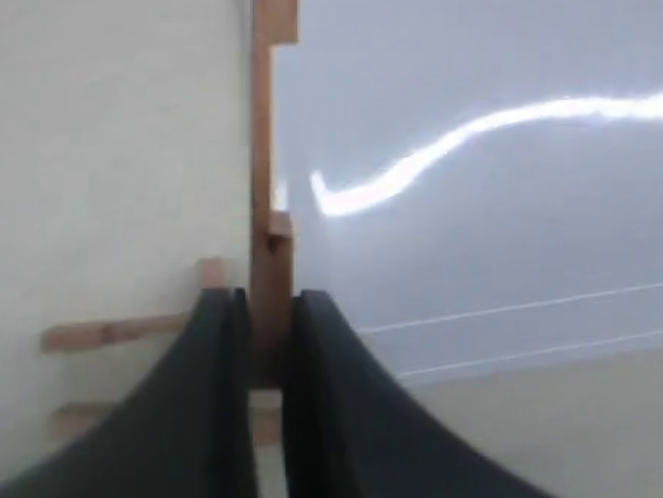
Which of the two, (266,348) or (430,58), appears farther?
(430,58)

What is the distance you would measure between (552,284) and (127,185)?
0.15 metres

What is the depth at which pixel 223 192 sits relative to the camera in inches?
9.92

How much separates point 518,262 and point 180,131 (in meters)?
0.12

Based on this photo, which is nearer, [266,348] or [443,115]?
[266,348]

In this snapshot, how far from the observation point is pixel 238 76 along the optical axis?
252 mm

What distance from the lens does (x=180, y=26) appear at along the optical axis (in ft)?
0.82

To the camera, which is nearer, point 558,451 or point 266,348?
point 266,348

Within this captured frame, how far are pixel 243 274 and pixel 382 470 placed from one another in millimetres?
187

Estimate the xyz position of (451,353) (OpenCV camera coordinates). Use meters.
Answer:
(0.040, 0.035, 0.257)

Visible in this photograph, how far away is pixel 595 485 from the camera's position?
26.2cm

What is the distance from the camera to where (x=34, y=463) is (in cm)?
24.4

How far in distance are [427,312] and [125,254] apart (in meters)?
0.11

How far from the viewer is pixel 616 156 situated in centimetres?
26.4

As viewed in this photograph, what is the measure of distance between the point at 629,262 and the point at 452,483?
8.56 inches

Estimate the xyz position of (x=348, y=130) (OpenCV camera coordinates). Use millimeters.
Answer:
(6, -42, 256)

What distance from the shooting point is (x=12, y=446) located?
243mm

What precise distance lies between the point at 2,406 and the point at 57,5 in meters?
0.14

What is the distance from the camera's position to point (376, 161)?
256mm

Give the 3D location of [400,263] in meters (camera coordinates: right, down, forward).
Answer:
(0.024, 0.005, 0.257)

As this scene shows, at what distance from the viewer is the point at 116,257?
0.25 m
